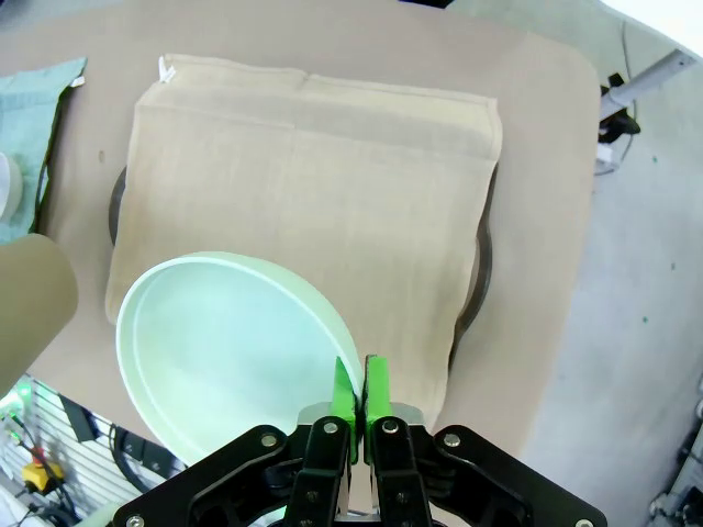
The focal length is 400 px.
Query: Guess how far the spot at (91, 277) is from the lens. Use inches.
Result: Around 17.7 in.
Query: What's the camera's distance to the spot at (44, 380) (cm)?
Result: Around 47.7 cm.
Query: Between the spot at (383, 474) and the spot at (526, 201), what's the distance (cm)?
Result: Around 37.0 cm.
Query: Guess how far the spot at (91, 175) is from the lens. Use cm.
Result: Around 44.1 cm.
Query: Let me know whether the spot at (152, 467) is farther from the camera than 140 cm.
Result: No.
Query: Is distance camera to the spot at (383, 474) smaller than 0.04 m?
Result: No.
